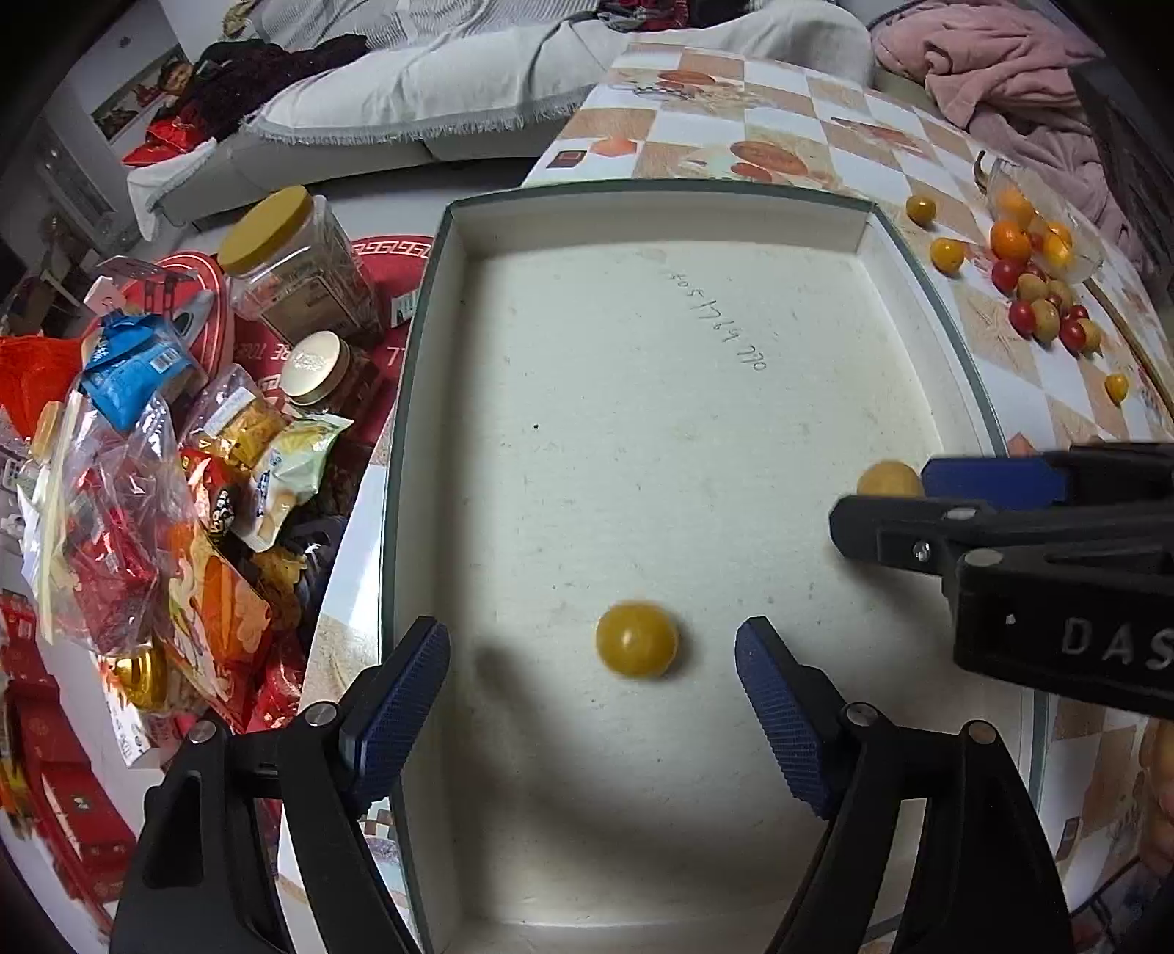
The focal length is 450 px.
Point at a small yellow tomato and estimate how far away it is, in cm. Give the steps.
Position in the image: (637, 641)
Edges: (596, 639), (678, 639)
Apparent size = 678 - 596 = 82 px
Actual size ~ 2.3 cm
Distance from the camera = focal length * actual size / apparent size = 450 * 2.3 / 82 = 12.6 cm
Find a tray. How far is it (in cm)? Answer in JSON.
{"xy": [593, 445], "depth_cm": 15.5}
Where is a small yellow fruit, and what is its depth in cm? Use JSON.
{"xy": [890, 478], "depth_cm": 12.3}
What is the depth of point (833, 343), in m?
0.165
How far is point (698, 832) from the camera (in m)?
0.112
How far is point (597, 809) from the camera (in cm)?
11.7
